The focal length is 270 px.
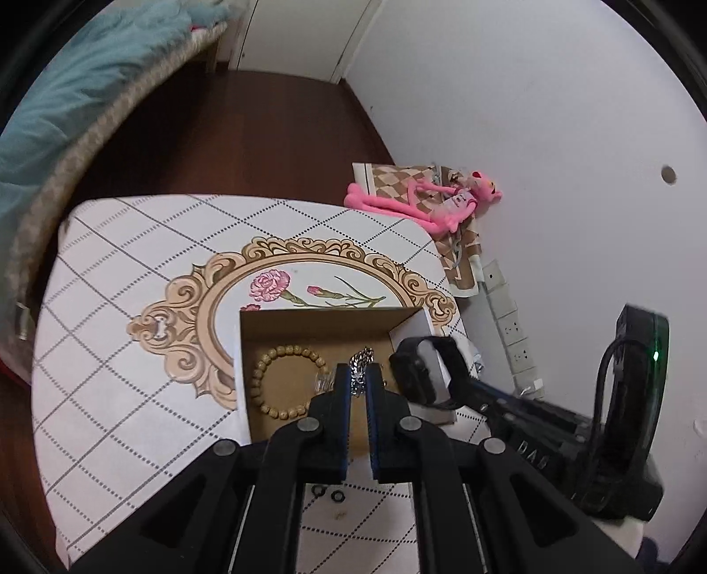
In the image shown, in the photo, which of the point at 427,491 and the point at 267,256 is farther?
the point at 267,256

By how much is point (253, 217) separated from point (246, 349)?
17.5 cm

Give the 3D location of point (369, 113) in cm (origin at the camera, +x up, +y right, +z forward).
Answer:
(118.9, 9.1, 143.4)

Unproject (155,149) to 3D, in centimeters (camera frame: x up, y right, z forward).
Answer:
(67.1, -88.8, 82.0)

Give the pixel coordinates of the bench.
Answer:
(111, 274)

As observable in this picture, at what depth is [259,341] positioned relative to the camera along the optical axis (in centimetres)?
25.3

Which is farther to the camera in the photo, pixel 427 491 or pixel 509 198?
pixel 509 198

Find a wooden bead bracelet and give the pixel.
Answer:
[283,380]

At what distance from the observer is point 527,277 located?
668 mm

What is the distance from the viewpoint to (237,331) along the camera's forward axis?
18.5 centimetres

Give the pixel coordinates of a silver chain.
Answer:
[360, 367]

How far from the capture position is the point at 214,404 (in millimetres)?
215

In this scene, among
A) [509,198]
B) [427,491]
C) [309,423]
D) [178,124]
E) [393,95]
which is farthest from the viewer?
[393,95]

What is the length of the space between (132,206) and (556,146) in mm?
943

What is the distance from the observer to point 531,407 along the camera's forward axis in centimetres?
17.0

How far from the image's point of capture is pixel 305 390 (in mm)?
255

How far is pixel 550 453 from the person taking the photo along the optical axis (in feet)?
0.29

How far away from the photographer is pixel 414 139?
1081 millimetres

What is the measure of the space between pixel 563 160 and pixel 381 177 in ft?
1.97

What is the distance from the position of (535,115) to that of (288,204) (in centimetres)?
78.3
